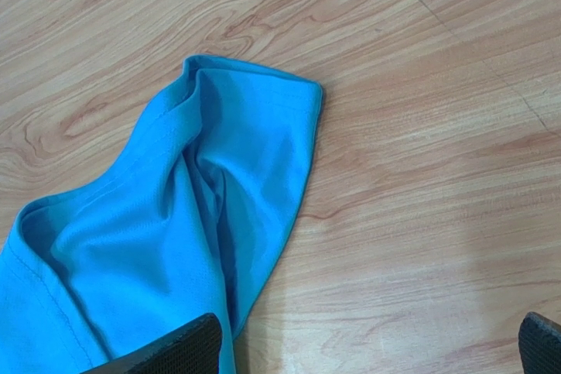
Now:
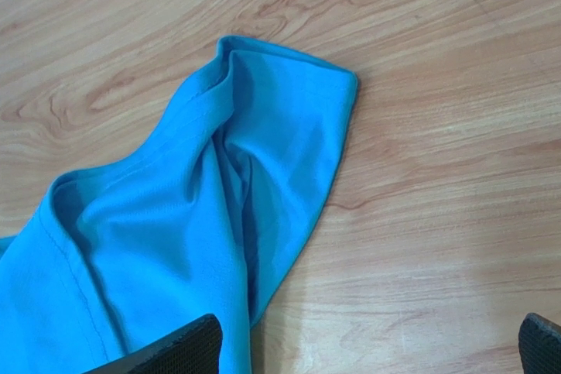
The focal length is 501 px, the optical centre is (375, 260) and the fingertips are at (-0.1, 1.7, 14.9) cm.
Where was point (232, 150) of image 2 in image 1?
[204, 165]
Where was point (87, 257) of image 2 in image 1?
[65, 281]
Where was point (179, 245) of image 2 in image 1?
[156, 261]
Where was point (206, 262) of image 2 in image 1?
[184, 276]
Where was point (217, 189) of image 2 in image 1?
[190, 204]
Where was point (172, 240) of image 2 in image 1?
[149, 257]
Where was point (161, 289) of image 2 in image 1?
[141, 306]
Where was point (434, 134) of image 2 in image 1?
[400, 141]
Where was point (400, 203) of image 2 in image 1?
[371, 210]
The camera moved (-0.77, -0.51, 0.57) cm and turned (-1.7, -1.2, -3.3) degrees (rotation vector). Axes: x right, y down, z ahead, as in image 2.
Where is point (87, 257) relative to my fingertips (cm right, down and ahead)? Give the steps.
Same point in image 1: (65, 281)
Lens distortion: small
Corrected for the turn = (65, 281) rotated by (1.7, 1.2, 3.3) degrees = (79, 249)
Shift in x = 79 − 87 = -8 px, too small to triangulate
Depth by eye ≈ 33.4 cm
Right of the camera ≈ -19.4 cm
Down from the camera ≈ -0.2 cm
From the fingertips = (right, down, depth) − fingertips = (-19.4, -0.2, 33.4) − (-0.1, 1.7, 14.9) = (-19.3, -1.9, 18.5) cm
Is that point where the fingertips would close? no
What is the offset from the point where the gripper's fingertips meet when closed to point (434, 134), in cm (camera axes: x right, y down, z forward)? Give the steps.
Same point in image 1: (400, 141)
Lens distortion: small
Corrected for the turn = (400, 141) rotated by (1.7, 1.2, 3.3) degrees = (418, 127)
Shift in x = 418 − 434 = -16 px
Pixels from centre = 418 − 375 = 43 px
Depth = (focal length × move right − pixels from centre × move ahead) / shift = (501 × (-0.77) − 43 × 0.57) / (-16) = (-385.77 − 24.51) / (-16) = -410.28 / (-16) = 25.6 cm
Right of the camera = (x − centre x) × depth / focal length = (434 − 375) × 25.6 / 501 = 3.0 cm
Down from the camera = (y − centre y) × depth / focal length = (134 − 260) × 25.6 / 501 = -6.4 cm
From the fingertips = (right, down, depth) − fingertips = (3.0, -6.4, 25.6) − (-0.1, 1.7, 14.9) = (3.1, -8.1, 10.7) cm
Is that point where the fingertips would close? no
